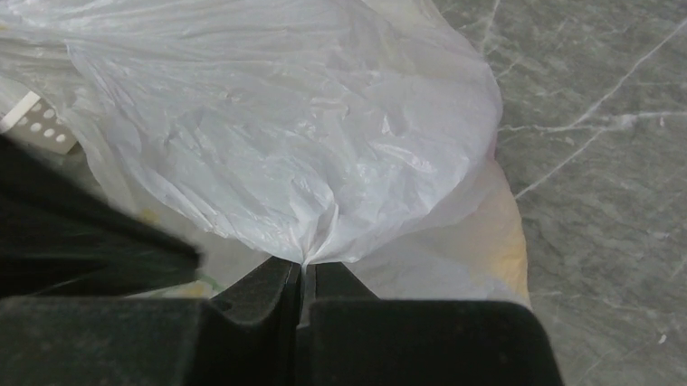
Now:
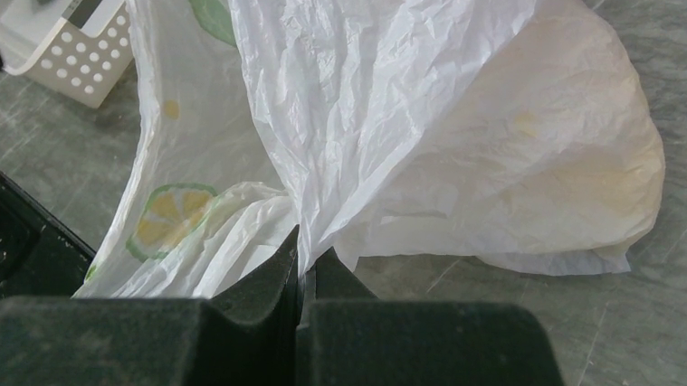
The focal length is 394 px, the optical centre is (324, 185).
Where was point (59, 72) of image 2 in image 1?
[33, 127]
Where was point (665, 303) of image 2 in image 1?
out of view
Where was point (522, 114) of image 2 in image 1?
hidden
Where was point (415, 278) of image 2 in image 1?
hidden
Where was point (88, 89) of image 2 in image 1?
[60, 136]
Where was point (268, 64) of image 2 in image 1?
hidden
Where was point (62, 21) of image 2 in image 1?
hidden
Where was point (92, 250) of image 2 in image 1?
hidden
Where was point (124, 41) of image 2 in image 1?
hidden
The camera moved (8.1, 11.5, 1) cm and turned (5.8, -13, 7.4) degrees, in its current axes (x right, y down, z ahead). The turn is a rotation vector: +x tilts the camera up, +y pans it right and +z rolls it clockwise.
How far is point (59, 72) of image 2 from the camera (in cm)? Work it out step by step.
Same point in image 1: (33, 127)
Lens distortion: small
Corrected for the turn = (33, 127) rotated by (-5.8, 13, -7.4) degrees = (152, 200)
Shift in y = 200 - 72 = 128 px
Pixels from centre = 200 - 185 = 15 px
Depth = (focal length * move down - pixels from centre * move ahead) / shift = (394 * 11.5 - 15 * 1) / 128 = (4531 - 15) / 128 = 4516 / 128 = 35.3 cm
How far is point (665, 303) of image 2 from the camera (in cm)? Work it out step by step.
Same point in image 1: out of view, so can't triangulate
Depth: about 22.2 cm
